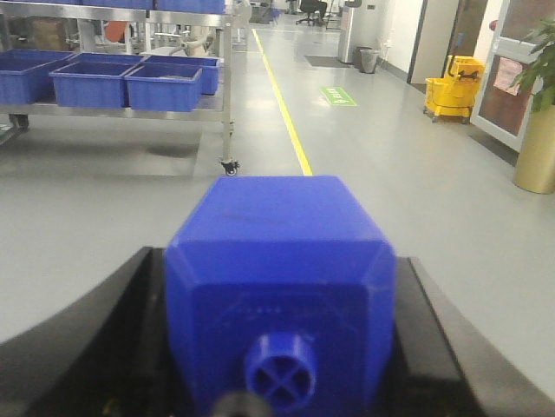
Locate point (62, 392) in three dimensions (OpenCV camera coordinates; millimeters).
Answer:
(-30, 30, 63)

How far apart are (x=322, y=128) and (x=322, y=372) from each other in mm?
3315

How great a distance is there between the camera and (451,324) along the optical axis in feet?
0.274

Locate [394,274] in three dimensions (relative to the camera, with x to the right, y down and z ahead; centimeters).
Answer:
(2.5, 1.6, 8.3)

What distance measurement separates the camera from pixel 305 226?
91mm

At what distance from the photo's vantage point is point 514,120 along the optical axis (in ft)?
9.545

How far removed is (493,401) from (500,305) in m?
1.775

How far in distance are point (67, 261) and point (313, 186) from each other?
1.765 metres

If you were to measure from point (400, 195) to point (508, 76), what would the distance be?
1.365m

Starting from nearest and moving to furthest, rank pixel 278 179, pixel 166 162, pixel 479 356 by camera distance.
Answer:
pixel 479 356 → pixel 278 179 → pixel 166 162

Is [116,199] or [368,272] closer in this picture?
[368,272]

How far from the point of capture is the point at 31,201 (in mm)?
2081

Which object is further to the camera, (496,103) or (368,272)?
(496,103)

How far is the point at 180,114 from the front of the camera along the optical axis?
218.4 centimetres

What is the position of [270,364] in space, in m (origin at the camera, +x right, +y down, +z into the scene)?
(0.001, 0.030, 0.075)

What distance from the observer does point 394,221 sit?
6.915ft

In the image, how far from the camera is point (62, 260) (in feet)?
5.527

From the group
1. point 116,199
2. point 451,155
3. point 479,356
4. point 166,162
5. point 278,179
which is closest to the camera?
point 479,356

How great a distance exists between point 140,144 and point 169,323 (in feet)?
9.400

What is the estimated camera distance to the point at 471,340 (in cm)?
7.9

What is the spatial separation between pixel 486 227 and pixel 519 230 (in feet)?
0.505

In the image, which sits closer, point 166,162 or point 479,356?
point 479,356

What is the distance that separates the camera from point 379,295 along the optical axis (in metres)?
0.076
